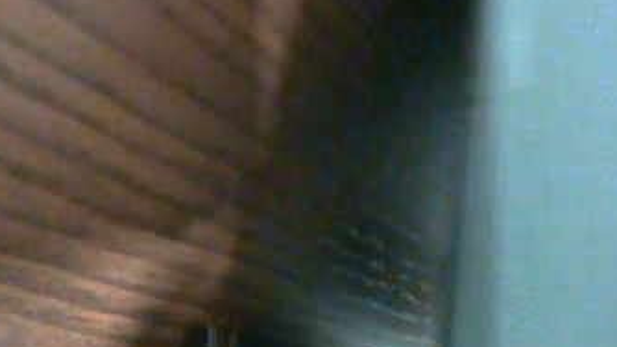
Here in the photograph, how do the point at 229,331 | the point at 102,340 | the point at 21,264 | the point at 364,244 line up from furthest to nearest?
1. the point at 364,244
2. the point at 229,331
3. the point at 102,340
4. the point at 21,264

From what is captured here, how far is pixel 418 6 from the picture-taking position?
0.144 meters

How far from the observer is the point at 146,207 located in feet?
0.343

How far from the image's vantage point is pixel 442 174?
19.2cm

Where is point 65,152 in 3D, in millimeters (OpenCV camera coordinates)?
(-37, -3, 87)

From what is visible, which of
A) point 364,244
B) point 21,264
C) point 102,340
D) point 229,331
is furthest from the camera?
point 364,244

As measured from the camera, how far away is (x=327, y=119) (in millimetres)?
135

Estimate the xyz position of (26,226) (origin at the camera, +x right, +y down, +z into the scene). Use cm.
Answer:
(-4.3, 0.8, 8.7)

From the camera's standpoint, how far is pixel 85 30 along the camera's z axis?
81 mm

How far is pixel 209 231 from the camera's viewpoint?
0.394 feet

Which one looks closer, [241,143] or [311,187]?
[241,143]

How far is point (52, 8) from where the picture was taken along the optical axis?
0.076 m

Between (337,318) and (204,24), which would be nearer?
(204,24)

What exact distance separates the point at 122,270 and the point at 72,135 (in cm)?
3.1

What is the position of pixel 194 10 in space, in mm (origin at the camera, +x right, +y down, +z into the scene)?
(-18, -26, 95)

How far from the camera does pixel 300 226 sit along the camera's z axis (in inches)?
5.67

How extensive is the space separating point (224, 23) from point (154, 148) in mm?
25

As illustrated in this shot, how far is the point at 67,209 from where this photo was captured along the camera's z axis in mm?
92

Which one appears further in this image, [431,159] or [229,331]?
[431,159]

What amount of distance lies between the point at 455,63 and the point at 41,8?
0.388ft
